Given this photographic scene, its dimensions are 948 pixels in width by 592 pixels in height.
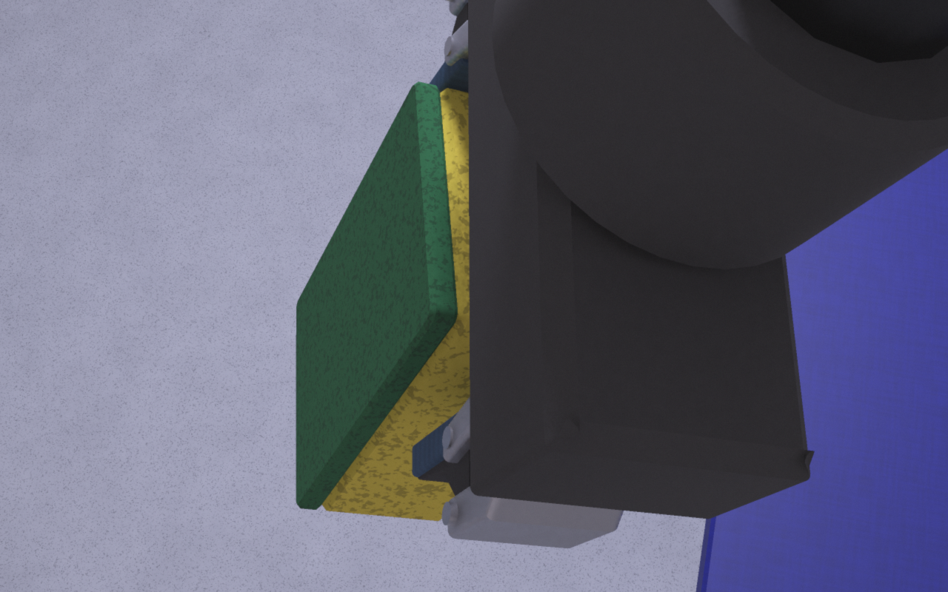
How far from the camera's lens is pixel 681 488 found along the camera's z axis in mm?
205

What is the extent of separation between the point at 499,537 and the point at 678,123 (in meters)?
0.101

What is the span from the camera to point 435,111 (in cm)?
27.9

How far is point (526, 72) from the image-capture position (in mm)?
190

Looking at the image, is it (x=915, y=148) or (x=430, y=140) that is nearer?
(x=915, y=148)

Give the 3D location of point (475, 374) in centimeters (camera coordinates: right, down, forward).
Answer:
(0.0, 1.3, 21.4)

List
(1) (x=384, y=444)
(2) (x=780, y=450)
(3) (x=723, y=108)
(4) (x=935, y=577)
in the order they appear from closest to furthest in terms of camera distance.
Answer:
(3) (x=723, y=108) → (2) (x=780, y=450) → (1) (x=384, y=444) → (4) (x=935, y=577)

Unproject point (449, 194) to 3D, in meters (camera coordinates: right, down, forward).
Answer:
(-0.005, -0.022, 0.269)

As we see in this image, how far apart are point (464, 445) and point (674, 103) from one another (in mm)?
95

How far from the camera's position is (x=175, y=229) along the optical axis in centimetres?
159.0

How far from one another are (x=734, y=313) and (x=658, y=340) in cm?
1.6

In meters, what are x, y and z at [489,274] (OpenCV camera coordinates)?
(0.003, -0.004, 0.215)

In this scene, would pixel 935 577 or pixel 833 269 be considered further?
pixel 833 269

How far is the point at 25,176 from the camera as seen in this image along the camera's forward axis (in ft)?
5.379

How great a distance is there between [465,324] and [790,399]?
0.074 metres

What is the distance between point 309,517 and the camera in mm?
1379

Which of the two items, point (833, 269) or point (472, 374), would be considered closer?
point (472, 374)

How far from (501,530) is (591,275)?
6.3cm

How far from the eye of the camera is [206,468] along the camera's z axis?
1.412 m

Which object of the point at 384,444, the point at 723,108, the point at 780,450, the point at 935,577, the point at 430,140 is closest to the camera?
the point at 723,108

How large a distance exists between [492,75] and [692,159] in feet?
0.207

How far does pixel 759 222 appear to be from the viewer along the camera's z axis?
18.5cm

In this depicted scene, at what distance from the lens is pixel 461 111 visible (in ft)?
0.926
